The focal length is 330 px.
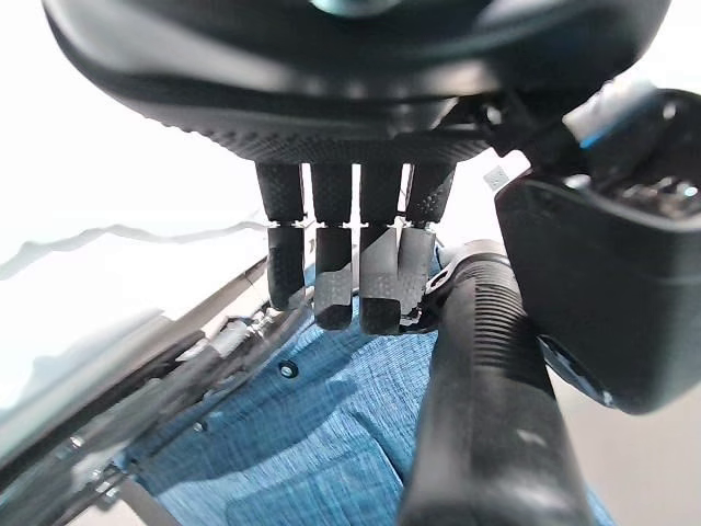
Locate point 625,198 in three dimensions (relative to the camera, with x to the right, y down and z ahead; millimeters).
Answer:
(38, -11, 49)

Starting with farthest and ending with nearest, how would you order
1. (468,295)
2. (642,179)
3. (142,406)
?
(142,406)
(468,295)
(642,179)

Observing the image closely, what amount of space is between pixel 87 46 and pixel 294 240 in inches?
3.34

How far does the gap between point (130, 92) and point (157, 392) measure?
19.0 centimetres

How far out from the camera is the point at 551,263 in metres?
0.06

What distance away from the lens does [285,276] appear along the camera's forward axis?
133 mm

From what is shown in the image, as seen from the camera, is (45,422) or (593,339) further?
(45,422)

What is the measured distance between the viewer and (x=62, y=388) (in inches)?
6.84

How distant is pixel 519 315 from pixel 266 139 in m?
0.07

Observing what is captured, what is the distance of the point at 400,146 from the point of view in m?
0.07

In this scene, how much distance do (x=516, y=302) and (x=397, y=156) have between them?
46mm

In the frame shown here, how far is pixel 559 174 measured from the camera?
0.06 metres

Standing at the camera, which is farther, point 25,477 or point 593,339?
point 25,477

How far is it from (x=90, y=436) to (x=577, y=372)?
0.21 metres

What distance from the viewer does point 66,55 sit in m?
0.05

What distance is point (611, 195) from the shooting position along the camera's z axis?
50 millimetres

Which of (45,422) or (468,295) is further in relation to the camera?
(45,422)

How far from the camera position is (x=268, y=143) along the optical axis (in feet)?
0.23

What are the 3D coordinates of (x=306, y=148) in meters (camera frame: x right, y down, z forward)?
(-0.013, -0.028, 0.073)

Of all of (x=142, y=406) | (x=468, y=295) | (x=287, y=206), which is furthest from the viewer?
(x=142, y=406)

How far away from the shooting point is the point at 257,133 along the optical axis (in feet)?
0.21

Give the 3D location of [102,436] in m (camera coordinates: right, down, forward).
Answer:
(-0.134, 0.082, 0.169)

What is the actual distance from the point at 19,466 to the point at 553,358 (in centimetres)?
23.8
